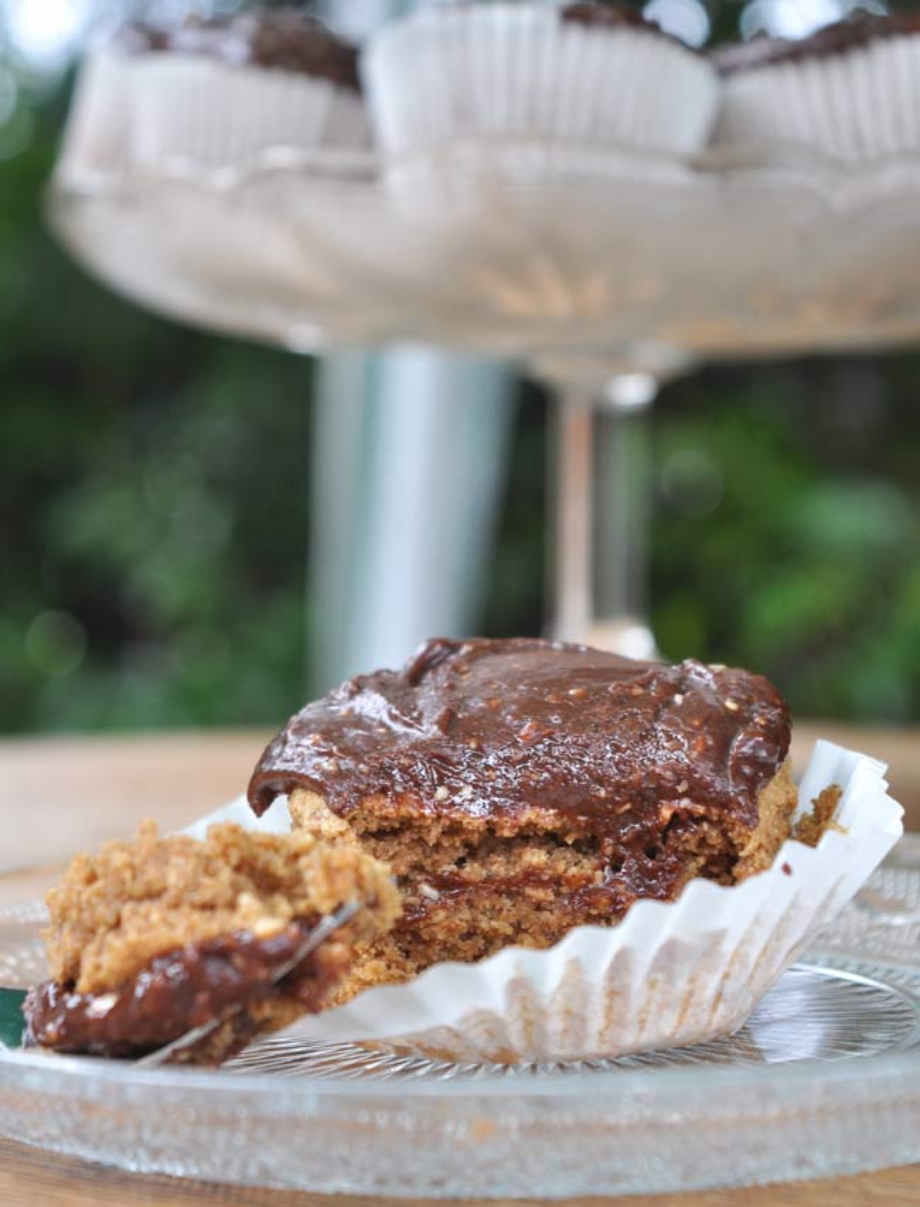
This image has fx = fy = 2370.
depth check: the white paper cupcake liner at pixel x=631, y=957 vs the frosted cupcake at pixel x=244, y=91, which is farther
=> The frosted cupcake
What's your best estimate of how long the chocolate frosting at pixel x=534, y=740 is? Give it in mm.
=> 68 mm
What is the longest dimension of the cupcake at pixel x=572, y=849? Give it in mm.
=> 82 mm
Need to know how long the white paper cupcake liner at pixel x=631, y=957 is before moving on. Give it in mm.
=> 78 mm
